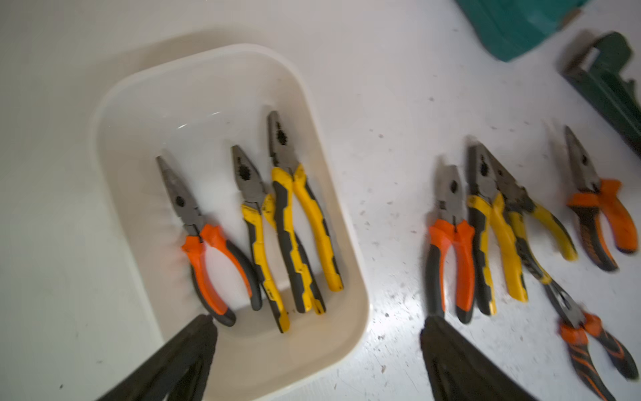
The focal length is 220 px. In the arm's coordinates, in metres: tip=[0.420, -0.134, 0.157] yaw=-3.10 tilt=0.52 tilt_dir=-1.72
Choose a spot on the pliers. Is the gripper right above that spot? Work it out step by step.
Pliers: at (201, 231)
Going straight down, the gripper lands at: (305, 261)
Offset right in the picture ≈ -0.098 m
Offset up in the picture ≈ 0.027 m
Picture right, in the arm's axes = (cos(yaw), sin(yaw)) = (cos(-3.10), sin(-3.10)) = (-0.999, -0.042)
Picture up, in the arm's axes = (-sin(yaw), cos(yaw)) = (0.042, -0.999)
Move = offset right × picture right + offset up × picture up = -0.098 × (-0.999, -0.042) + 0.027 × (0.042, -0.999) = (0.099, -0.023) m
Goal = tip + move = (0.420, -0.134) + (0.099, -0.023) = (0.519, -0.157) m
Length of the move = √(0.099² + (-0.023)²) = 0.102 m
Lined up (within 0.02 m)? 0.102 ≥ 0.02, so no
